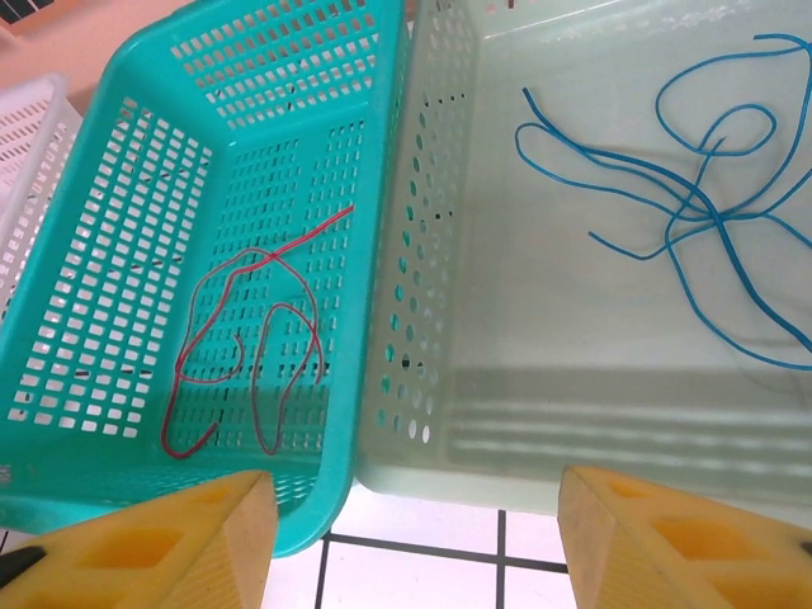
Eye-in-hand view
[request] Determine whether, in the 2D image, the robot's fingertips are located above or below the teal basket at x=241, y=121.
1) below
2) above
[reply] 1) below
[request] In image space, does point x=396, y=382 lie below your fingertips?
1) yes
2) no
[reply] 2) no
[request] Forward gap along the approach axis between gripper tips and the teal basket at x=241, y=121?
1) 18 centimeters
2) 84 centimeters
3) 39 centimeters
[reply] 3) 39 centimeters
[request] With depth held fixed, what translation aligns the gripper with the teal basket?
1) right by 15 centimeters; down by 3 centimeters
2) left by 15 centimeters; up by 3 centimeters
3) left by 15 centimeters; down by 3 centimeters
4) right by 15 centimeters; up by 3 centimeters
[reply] 2) left by 15 centimeters; up by 3 centimeters
